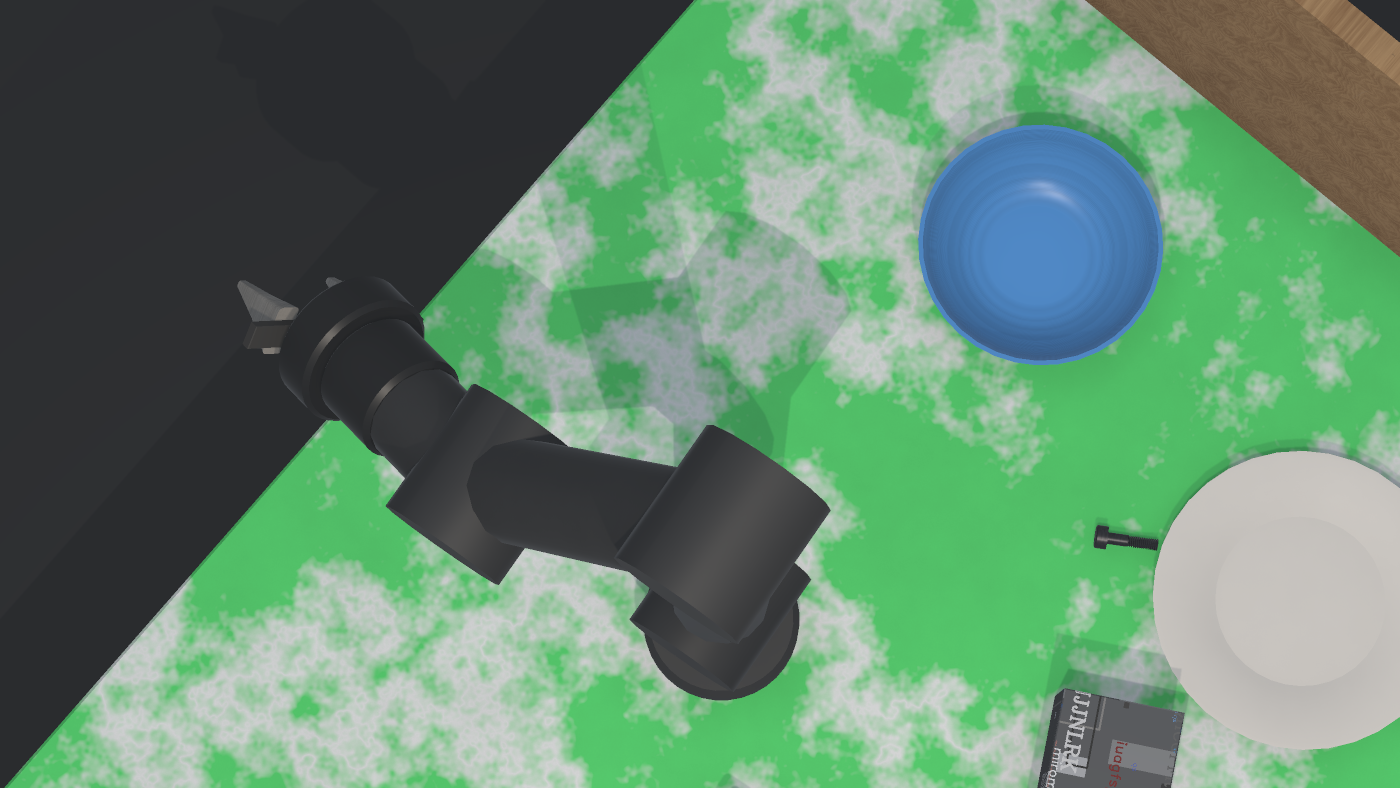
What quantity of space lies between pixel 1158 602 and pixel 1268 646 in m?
0.078

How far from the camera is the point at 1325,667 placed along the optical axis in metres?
2.414

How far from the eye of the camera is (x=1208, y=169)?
246.8 cm

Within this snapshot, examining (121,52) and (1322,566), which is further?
(121,52)

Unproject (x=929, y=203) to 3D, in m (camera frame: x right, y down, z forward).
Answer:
(0.149, -0.124, 2.424)

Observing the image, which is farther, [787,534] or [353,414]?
[353,414]

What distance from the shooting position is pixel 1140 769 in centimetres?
233.6

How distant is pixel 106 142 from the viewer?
3.244 meters

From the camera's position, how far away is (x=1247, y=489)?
95.43 inches

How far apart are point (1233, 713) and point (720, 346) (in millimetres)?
410

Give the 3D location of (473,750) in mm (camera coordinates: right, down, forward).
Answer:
(-147, 231, 2415)

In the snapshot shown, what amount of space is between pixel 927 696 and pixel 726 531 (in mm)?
587

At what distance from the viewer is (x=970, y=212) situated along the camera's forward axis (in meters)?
2.455

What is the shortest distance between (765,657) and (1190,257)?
1.278 feet

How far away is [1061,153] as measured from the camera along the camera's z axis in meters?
2.446

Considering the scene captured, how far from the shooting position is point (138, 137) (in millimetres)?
3245

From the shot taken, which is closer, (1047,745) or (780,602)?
(780,602)
